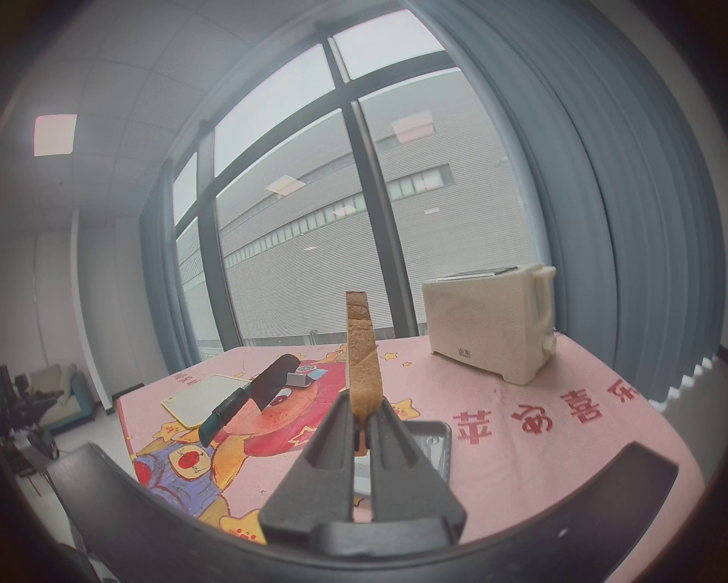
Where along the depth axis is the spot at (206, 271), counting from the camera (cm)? 132.8
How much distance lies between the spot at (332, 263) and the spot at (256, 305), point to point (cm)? 73.4
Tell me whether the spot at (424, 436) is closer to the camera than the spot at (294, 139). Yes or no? yes
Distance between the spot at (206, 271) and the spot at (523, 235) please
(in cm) 202.3
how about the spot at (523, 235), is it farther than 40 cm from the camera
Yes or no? yes
